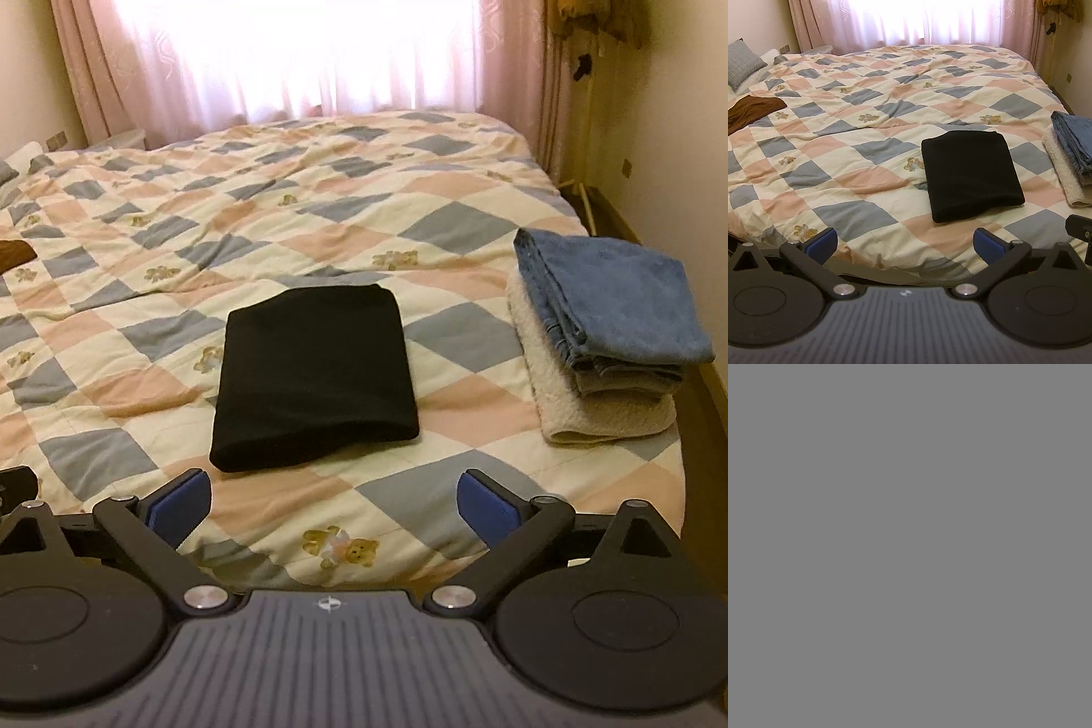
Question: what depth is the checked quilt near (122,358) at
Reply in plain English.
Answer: Approximately 60.9 cm.

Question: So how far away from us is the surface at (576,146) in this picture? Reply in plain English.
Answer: Depth: 178.4 cm.

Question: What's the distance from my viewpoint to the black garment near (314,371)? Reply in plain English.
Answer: Looks like 51.2 cm.

